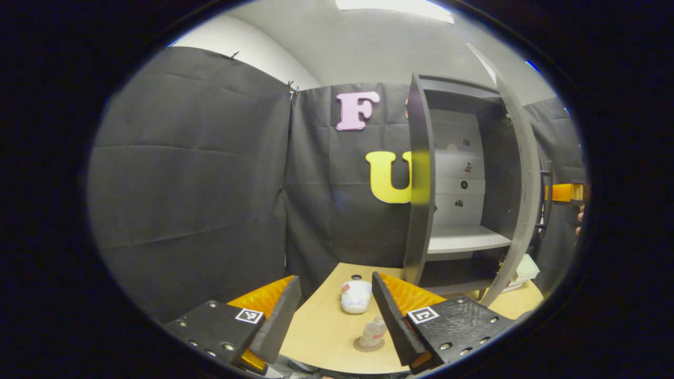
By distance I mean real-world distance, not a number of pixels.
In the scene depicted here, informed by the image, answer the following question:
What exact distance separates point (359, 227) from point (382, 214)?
15.6 cm

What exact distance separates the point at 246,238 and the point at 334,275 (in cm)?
53.5

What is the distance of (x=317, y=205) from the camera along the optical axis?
0.99 m

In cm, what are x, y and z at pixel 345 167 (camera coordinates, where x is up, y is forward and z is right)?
(16.4, 97.3, 5.7)

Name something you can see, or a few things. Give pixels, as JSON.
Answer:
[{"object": "round coaster", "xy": [361, 348]}, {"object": "counter", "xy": [326, 336]}]

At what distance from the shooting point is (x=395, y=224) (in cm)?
89.3

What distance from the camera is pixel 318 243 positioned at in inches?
39.58

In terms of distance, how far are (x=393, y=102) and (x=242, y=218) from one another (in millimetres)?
1213

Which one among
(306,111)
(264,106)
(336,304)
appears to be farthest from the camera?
(306,111)

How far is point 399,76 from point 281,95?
6.651 ft

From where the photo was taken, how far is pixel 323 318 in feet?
1.60

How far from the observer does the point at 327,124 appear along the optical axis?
1.01 metres

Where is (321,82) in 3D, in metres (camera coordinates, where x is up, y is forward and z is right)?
(2.173, 2.354, -0.244)

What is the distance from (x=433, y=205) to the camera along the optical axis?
16.57 inches

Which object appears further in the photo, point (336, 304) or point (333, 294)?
point (333, 294)

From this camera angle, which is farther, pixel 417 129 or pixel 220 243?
pixel 220 243

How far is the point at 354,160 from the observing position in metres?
0.97

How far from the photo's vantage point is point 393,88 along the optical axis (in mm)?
936
